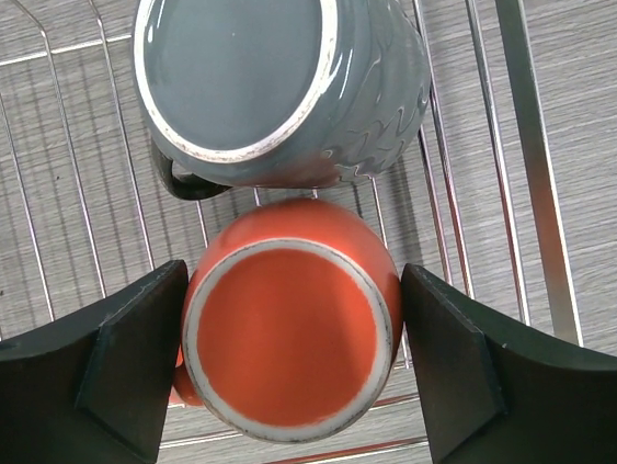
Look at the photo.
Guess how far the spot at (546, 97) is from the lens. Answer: 234 millimeters
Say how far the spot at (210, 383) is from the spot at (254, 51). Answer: 93 millimeters
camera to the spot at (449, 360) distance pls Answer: 102 millimeters
